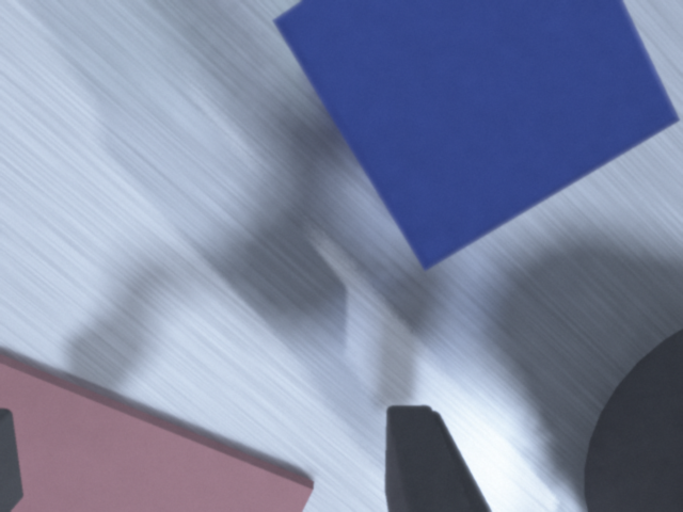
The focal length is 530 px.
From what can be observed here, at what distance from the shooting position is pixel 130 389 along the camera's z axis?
0.129m

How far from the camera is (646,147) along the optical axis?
0.116 metres

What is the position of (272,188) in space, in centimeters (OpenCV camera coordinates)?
(-1.5, -1.5, 11.9)

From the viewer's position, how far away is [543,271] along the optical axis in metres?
0.122

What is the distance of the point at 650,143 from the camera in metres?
0.116

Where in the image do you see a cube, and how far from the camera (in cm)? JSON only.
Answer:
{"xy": [477, 102], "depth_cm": 7.4}

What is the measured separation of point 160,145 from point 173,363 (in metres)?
0.051

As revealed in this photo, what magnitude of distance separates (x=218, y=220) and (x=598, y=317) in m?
0.090

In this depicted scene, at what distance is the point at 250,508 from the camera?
132mm

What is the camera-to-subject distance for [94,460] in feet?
0.425

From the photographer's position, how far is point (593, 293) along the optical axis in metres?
0.123

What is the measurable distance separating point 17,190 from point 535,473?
139 millimetres

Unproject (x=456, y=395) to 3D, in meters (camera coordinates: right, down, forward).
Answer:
(0.028, 0.034, 0.129)

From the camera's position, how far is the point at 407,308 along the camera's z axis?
0.124 m
